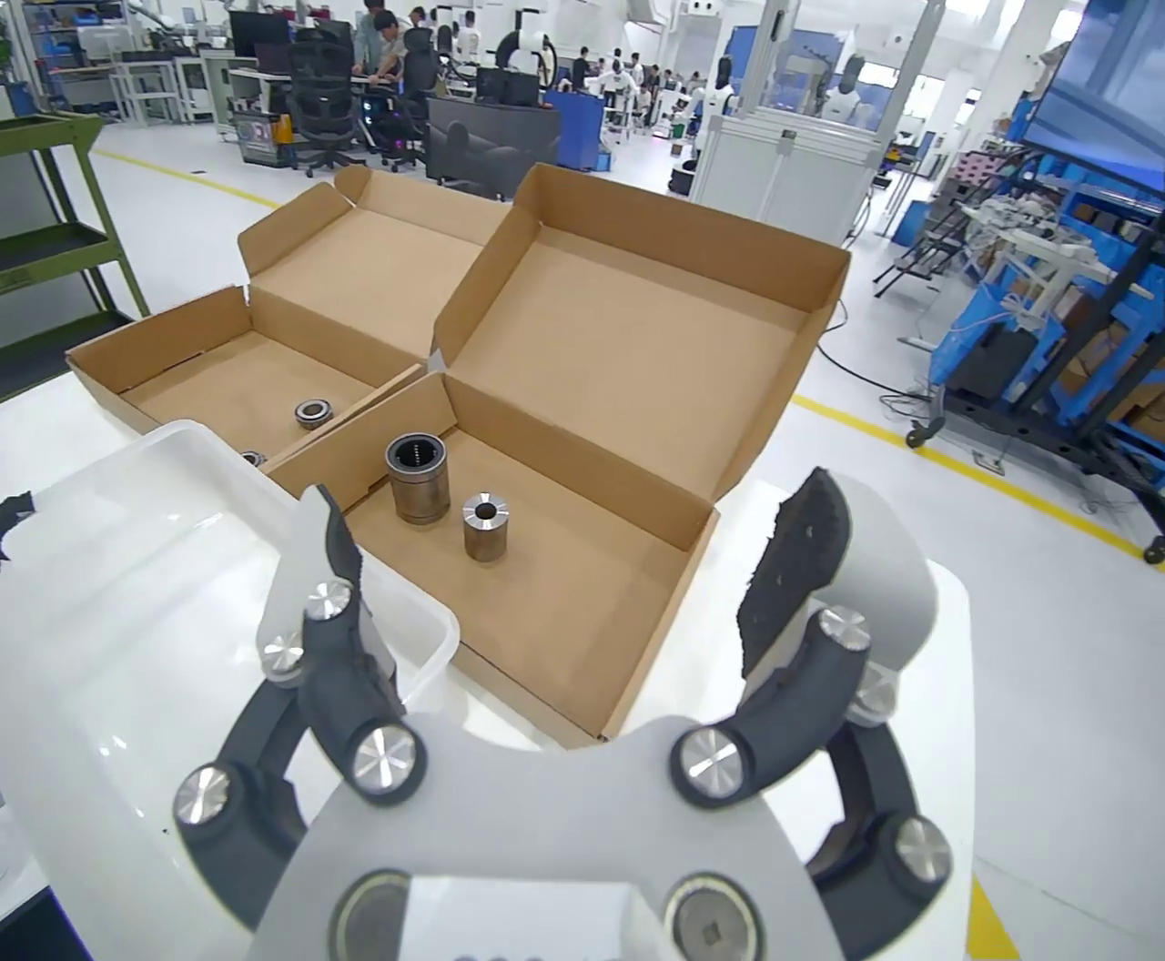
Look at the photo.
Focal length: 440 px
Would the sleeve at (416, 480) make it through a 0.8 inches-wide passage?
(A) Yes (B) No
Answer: B
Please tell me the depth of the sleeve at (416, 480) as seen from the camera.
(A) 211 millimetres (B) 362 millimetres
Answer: B
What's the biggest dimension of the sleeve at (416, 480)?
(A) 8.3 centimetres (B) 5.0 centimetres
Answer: A
